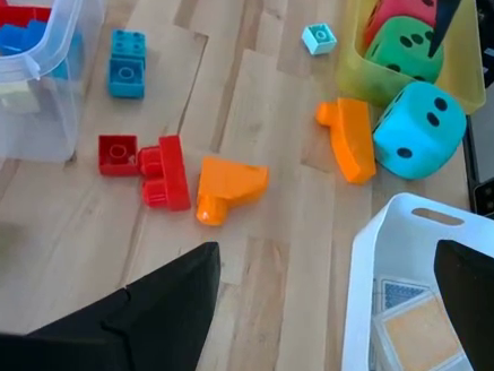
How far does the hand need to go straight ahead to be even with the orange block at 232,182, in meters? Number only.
0.224
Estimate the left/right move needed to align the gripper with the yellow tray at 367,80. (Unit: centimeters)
7.3 to the right
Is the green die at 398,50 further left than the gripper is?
no
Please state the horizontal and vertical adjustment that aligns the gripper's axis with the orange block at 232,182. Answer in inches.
2.8 to the left, 2.1 down
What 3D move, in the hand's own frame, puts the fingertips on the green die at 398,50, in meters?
0.105 to the right, 0.065 up, 0.355 forward
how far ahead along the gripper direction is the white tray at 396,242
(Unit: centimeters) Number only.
24.7
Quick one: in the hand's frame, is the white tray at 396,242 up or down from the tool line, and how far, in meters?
0.126 down
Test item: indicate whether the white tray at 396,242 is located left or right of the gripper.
right
